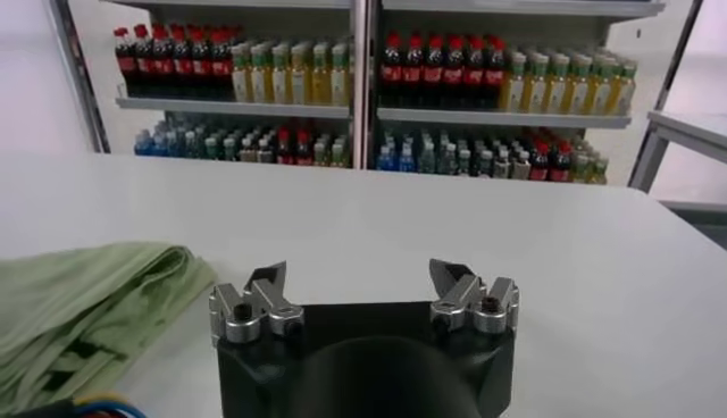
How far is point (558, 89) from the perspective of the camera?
4.112 ft

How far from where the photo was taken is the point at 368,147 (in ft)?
4.421

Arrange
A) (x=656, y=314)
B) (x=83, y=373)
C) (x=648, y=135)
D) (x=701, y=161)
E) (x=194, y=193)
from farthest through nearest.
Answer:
1. (x=701, y=161)
2. (x=648, y=135)
3. (x=194, y=193)
4. (x=656, y=314)
5. (x=83, y=373)

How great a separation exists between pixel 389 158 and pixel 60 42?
1880 mm

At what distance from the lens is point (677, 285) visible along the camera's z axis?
13.75 inches

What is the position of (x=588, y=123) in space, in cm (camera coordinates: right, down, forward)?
(75.8, -29.8, 126.4)

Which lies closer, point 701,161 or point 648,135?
point 648,135

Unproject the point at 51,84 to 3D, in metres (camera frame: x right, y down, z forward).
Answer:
(-1.729, -0.688, 2.019)

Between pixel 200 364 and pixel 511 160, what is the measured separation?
1341mm

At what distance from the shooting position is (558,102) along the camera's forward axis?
1272 mm

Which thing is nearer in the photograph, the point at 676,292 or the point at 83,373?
the point at 83,373

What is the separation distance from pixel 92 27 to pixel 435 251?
2385mm

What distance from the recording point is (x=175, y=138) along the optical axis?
4.713 ft

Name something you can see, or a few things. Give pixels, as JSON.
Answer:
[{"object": "shirt", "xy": [78, 312]}]

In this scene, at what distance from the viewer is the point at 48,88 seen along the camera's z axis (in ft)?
6.656

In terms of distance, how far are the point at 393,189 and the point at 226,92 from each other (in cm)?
110.7

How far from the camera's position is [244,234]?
0.414m

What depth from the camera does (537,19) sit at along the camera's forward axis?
1.439 metres
